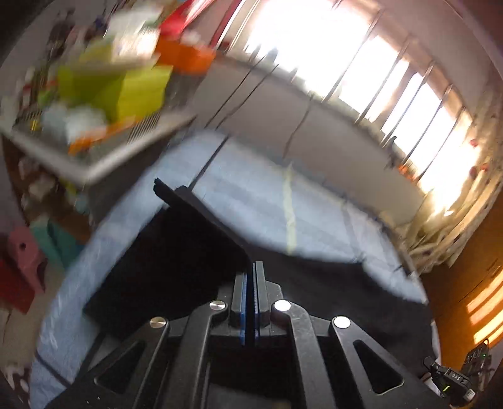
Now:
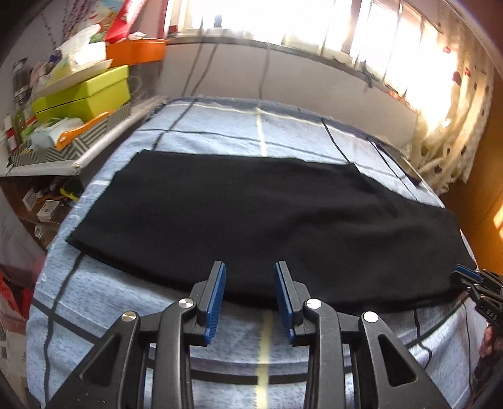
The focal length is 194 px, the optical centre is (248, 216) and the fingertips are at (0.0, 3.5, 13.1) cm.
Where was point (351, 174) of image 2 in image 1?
[357, 275]
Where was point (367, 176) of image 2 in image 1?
[369, 277]
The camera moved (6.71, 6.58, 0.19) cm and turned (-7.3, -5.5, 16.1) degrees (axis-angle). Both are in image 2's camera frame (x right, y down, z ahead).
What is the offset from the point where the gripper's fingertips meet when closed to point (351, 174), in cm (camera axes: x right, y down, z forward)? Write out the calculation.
Match in image 1: (357, 275)
Lens distortion: too large to triangulate
Depth ≈ 26.4 cm
Right of the camera ≈ 15.9 cm
Down from the camera ≈ -6.4 cm
Offset = (right, down, depth) − fingertips = (15.9, -6.4, 26.4) − (0.0, 3.5, 13.1) = (15.9, -9.9, 13.3) cm
Would closing now pinch that exact spot? no
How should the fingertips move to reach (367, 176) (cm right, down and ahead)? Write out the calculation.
Match in image 1: (369, 277)
Lens distortion: too large to triangulate
Depth ≈ 26.9 cm
Right of the camera ≈ 19.4 cm
Down from the camera ≈ -6.5 cm
Offset = (right, down, depth) − fingertips = (19.4, -6.5, 26.9) − (0.0, 3.5, 13.1) = (19.4, -10.0, 13.8) cm
Would closing now pinch that exact spot? no
